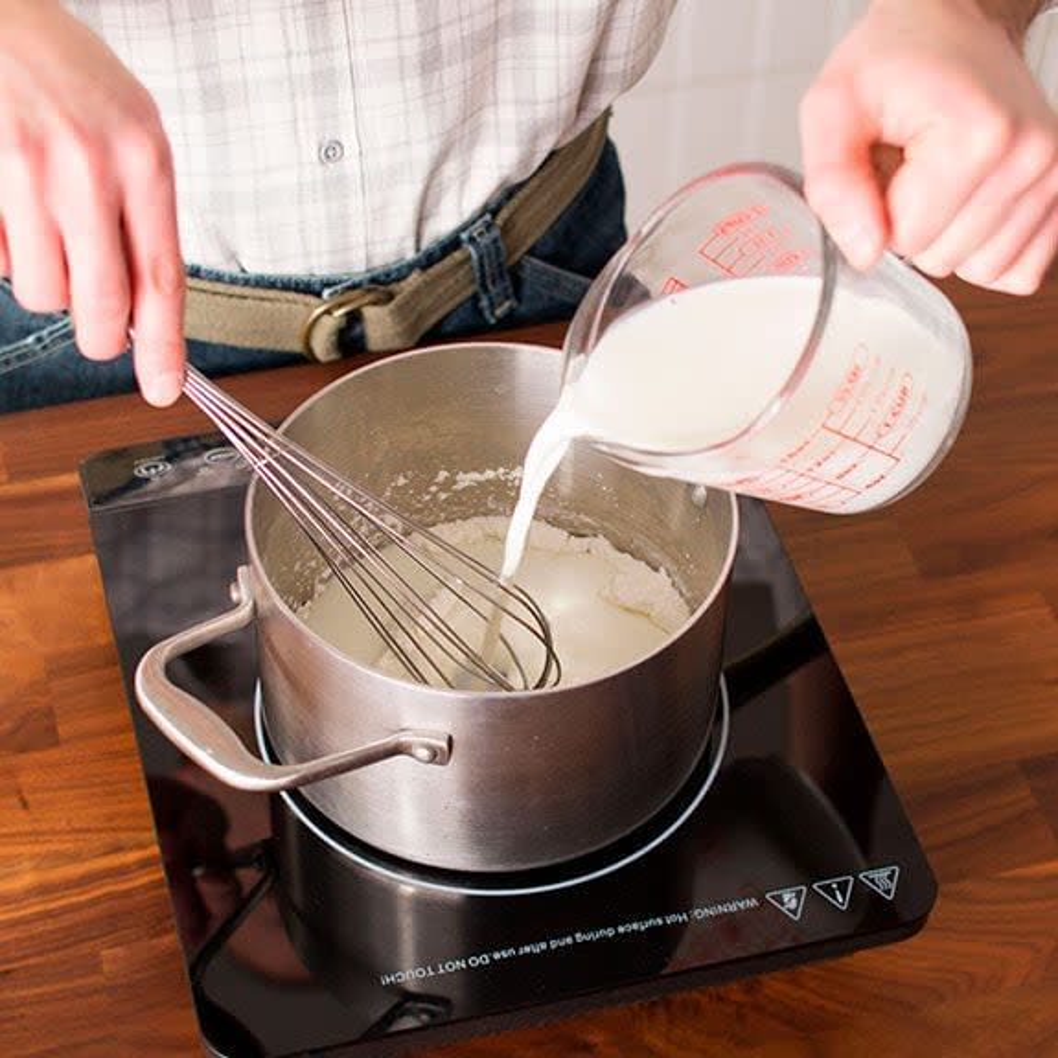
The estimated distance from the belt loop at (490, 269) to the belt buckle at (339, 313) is eight centimetres.
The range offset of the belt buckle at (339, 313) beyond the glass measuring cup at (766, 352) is twenty-seven centimetres.
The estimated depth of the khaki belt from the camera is one hundred twenty-three centimetres.
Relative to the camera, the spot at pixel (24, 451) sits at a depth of one hundred sixteen centimetres.
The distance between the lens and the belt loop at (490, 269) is one hundred twenty-five centimetres.
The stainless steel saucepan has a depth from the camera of ninety-two centimetres.
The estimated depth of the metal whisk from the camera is one hundred eight centimetres.
